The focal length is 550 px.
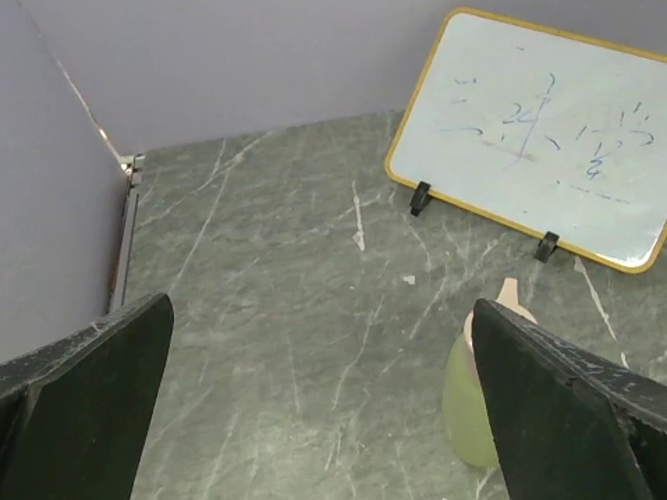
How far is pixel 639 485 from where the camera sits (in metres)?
0.07

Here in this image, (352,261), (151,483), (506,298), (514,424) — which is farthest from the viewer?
(352,261)

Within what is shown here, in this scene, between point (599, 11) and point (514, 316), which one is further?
point (599, 11)

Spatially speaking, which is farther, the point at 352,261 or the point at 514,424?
the point at 352,261

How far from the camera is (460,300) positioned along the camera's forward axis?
22.50 inches

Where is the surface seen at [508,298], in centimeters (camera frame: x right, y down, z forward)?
(11.6, 3.2, 36.4)

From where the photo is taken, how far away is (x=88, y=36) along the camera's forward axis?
61.1cm

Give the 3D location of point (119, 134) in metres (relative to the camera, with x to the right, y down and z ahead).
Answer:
(-0.293, -0.158, 0.735)

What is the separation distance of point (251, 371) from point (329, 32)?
39.9 cm

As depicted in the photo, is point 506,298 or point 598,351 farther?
point 598,351

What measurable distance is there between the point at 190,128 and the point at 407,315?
0.40 meters

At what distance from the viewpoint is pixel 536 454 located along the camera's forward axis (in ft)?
0.34

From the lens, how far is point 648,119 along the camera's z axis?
1.775 feet

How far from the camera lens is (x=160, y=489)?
1.629ft

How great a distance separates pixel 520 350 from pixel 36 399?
0.09 metres

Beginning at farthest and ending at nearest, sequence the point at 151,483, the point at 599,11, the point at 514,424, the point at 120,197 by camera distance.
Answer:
1. the point at 120,197
2. the point at 599,11
3. the point at 151,483
4. the point at 514,424

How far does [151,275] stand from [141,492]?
0.784ft

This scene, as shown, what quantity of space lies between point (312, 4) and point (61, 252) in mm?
389

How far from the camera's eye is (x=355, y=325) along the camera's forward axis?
56.8 centimetres

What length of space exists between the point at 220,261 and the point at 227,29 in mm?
269

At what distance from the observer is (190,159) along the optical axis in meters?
0.74

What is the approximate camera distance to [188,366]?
1.846ft

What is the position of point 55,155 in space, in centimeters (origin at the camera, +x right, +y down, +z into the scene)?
(-30.7, -10.4, 59.1)
